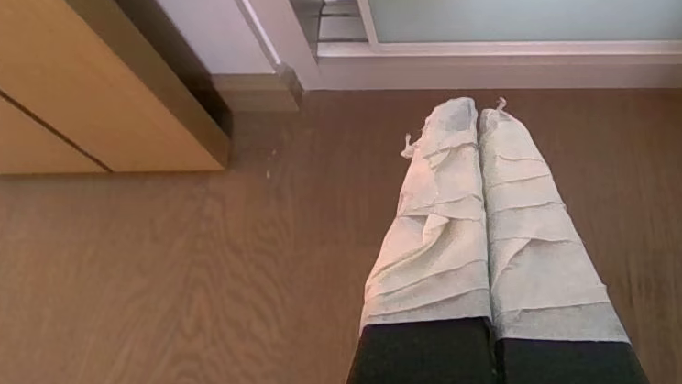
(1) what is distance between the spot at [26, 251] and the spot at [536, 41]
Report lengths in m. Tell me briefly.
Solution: Best guess: 0.716 m.
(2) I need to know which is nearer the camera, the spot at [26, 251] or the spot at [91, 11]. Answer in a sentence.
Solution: The spot at [91, 11] is the nearer one.
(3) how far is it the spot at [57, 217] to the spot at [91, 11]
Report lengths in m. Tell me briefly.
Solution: Best guess: 0.414 m.
